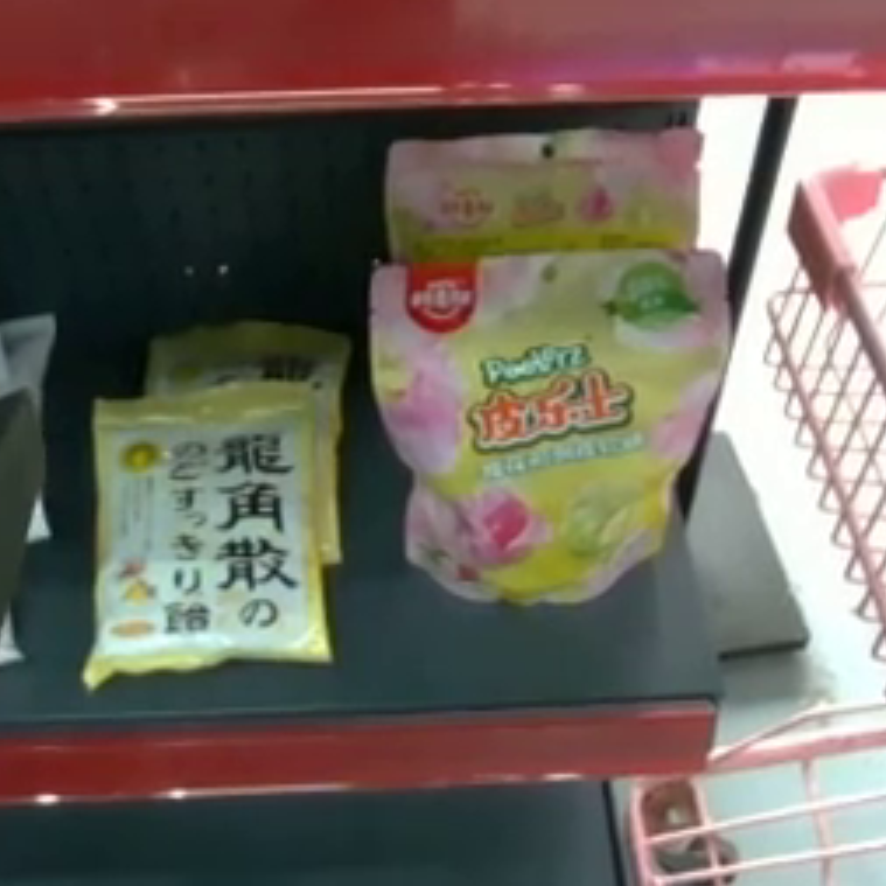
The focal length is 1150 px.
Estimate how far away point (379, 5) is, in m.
0.28
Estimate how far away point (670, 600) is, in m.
0.65
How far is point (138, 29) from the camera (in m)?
0.28
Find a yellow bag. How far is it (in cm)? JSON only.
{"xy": [208, 565], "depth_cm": 63.2}
